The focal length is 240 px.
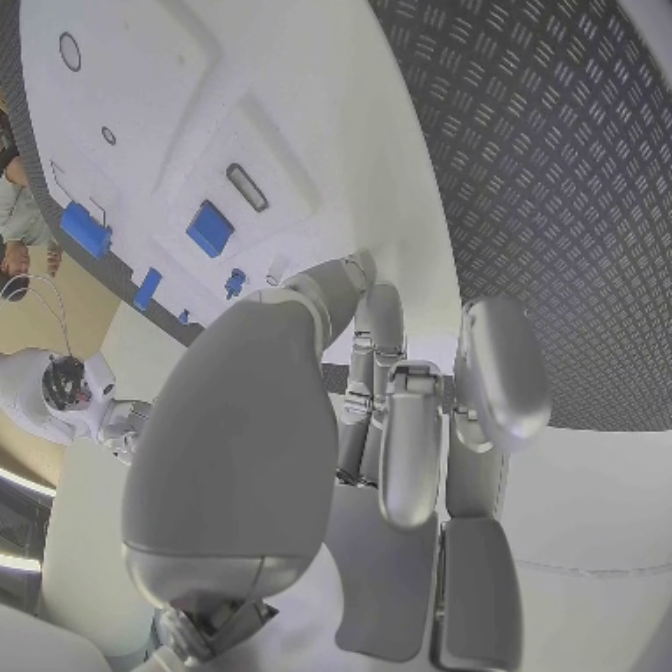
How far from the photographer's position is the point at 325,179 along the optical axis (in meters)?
0.099

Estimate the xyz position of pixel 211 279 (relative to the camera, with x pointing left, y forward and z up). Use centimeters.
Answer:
(12.0, 21.0, 4.5)

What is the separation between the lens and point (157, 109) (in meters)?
0.073

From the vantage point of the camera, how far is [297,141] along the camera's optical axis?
86 millimetres

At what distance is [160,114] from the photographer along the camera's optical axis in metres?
0.075

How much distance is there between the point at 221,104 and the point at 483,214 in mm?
117

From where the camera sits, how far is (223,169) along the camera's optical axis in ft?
0.316

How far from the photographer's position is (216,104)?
0.246 ft

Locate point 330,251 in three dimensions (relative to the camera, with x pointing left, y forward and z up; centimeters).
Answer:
(0.3, 13.5, 3.9)

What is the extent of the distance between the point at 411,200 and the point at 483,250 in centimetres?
4.2

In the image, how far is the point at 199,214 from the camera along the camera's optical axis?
4.41 inches

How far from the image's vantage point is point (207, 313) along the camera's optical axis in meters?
0.266

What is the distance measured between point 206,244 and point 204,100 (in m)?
0.064

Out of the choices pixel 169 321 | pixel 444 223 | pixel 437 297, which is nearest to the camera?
pixel 444 223

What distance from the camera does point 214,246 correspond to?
0.398 ft

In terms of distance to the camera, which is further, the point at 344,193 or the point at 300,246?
the point at 300,246

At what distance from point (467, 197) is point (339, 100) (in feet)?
0.196

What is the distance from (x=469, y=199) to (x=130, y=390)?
149.0 cm

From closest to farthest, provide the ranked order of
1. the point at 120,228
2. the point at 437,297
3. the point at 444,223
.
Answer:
1. the point at 444,223
2. the point at 437,297
3. the point at 120,228

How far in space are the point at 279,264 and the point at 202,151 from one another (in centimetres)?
7.5

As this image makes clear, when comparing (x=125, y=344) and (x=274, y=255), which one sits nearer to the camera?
(x=274, y=255)

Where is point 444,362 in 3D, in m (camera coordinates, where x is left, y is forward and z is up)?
(-0.093, 0.192, -0.017)

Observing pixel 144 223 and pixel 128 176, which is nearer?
pixel 128 176
